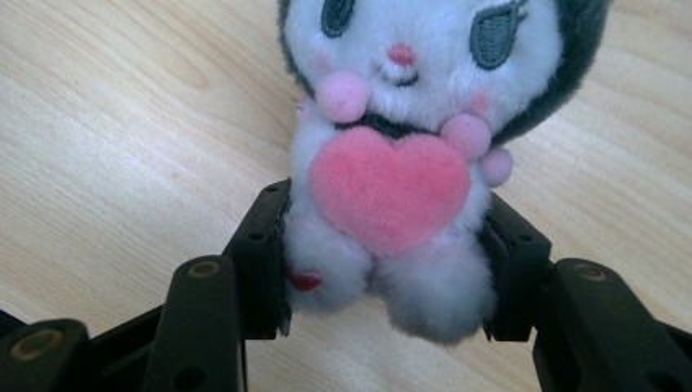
Compared to the surface at x=389, y=221, how much farther from the lens is the surface at x=229, y=213?
A: 9.4 cm
B: 5.8 cm
A
Is the surface at x=191, y=240 nearer to the camera than the small plush toy @ x=390, y=164, or the other way round?
A: the small plush toy @ x=390, y=164
B: the surface at x=191, y=240
A
20 cm — is the surface at x=283, y=152 closer than that to the camera?
A: No
B: Yes
B
Verify: the surface at x=669, y=139 has smaller depth from the camera than the surface at x=560, y=332.
A: Yes
B: No
B
Please tell me the depth of the surface at x=296, y=249 as seen from the camera.
A: 4.9 cm
B: 7.2 cm
B
